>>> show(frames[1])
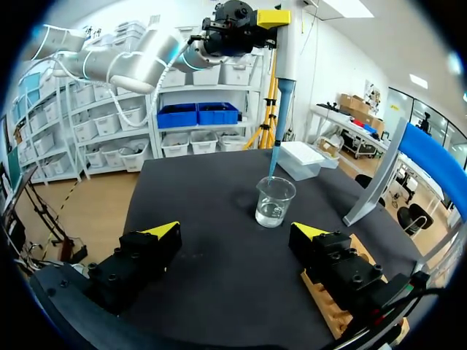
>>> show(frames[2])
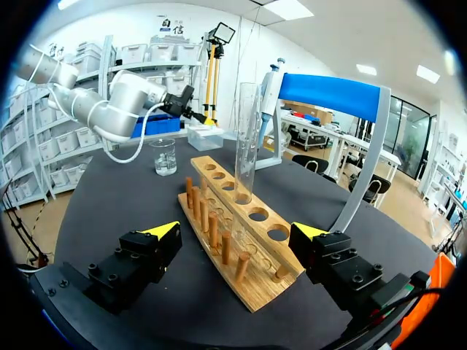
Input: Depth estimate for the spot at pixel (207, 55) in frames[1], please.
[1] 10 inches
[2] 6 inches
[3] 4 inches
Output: [1]
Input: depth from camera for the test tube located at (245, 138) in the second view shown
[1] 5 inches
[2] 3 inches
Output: [1]
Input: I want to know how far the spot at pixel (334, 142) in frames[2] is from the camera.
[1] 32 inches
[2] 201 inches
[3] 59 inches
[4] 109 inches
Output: [3]
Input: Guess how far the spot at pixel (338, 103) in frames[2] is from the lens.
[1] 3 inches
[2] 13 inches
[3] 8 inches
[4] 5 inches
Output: [3]
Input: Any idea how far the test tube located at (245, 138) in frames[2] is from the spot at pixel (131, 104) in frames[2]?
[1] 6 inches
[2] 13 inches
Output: [2]
